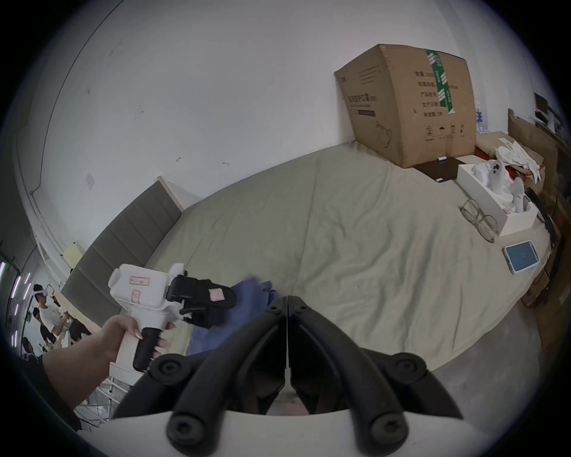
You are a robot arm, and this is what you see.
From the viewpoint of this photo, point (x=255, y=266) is 45.3 centimeters away.
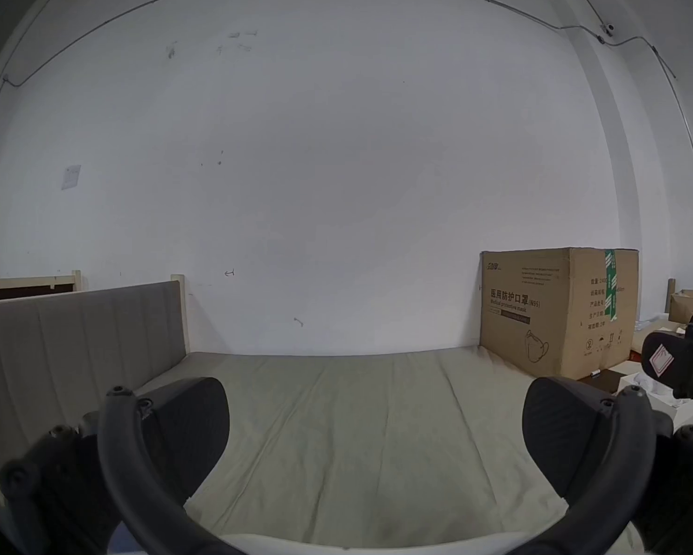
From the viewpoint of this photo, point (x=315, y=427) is 65.1 centimeters away.
